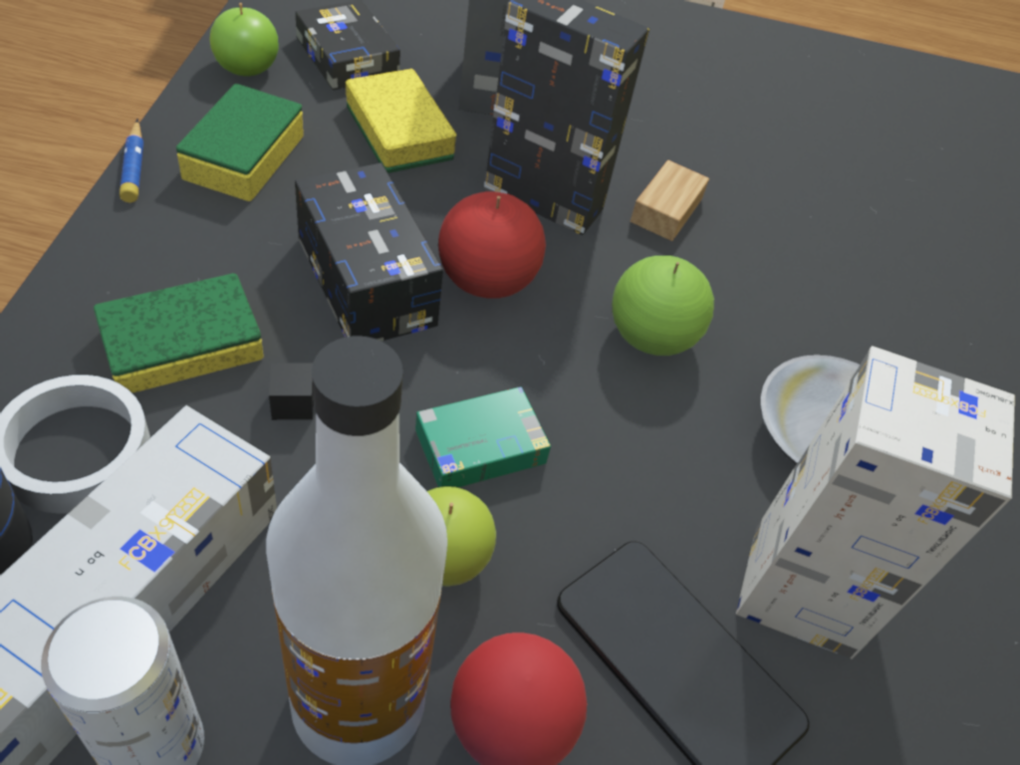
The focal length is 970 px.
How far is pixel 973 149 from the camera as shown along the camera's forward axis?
972 millimetres

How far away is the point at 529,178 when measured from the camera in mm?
810

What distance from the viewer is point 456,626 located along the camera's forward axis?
23.34 inches

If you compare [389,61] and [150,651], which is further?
[389,61]

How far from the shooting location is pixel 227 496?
553 millimetres

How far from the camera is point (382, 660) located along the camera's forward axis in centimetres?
42.5

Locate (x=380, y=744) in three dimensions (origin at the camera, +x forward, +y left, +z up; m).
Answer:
(0.514, 0.069, -0.191)

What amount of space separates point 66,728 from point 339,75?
0.61 meters

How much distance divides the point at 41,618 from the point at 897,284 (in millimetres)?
695

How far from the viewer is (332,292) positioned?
72.0 cm

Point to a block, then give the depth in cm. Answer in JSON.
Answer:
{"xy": [291, 391], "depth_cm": 65.2}

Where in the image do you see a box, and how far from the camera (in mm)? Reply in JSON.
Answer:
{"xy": [346, 42], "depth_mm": 905}

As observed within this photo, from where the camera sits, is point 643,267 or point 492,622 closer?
point 492,622

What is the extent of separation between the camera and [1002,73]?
107.0 cm

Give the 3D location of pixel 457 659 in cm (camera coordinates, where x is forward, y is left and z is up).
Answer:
(58.0, 3.1, -16.5)

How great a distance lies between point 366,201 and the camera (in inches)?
28.60

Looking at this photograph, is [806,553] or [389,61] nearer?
[806,553]

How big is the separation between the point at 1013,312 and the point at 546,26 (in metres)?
0.47

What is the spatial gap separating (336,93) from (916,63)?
631 mm
